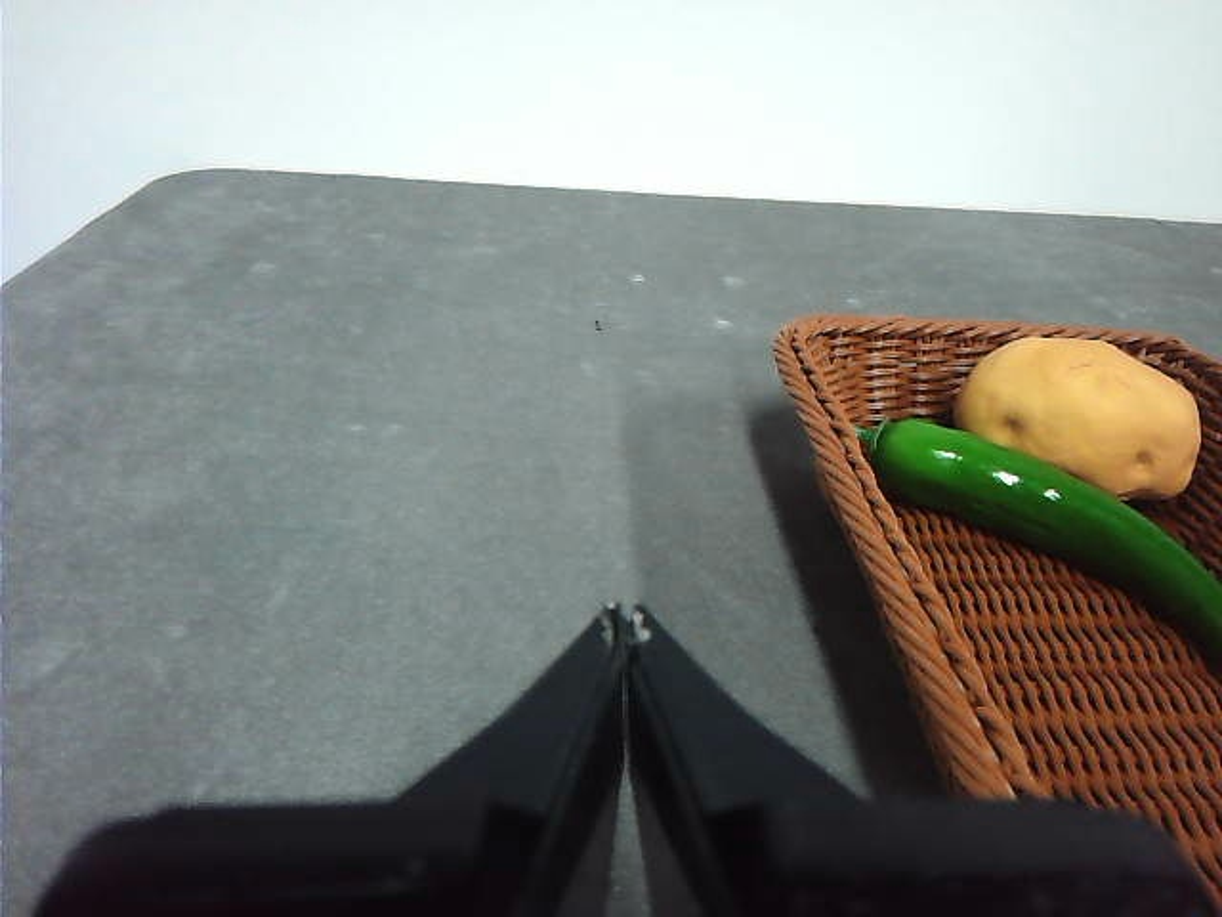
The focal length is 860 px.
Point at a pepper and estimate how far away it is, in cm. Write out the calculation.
Location: (1007, 491)
Edges: (1038, 546), (1074, 476)
Size in pixels = √((1074 - 1038)² + (546 - 476)²) = 79 px
Real size ≈ 2.8 cm
Depth = focal length × real size / size in pixels = 860 × 2.8 / 79 = 30.5 cm
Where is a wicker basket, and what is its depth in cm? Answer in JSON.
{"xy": [1051, 686], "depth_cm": 27.4}
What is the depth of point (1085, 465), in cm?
32.9
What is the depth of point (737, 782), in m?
0.082
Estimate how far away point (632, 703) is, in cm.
11.0
